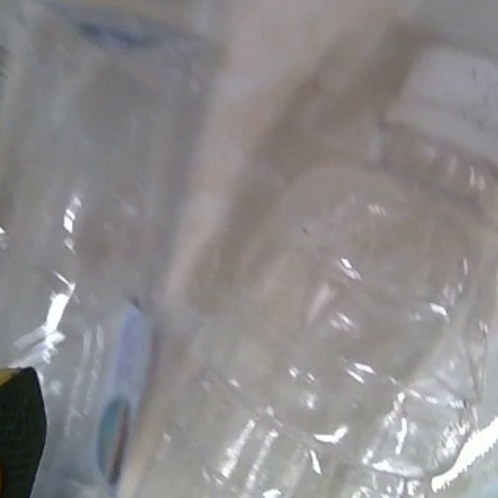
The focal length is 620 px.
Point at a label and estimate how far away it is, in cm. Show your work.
Pixel: (124, 379)
Opposite edges: (103, 389), (142, 400)
Apparent span = sqrt((142 - 103)^2 + (400 - 389)^2) = 41 px
Actual span ≈ 1.4 cm
Depth = focal length * actual span / apparent span = 620 * 1.4 / 41 = 21.2 cm
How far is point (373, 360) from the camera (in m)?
0.180
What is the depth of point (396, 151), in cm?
17.2
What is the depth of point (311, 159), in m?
0.178
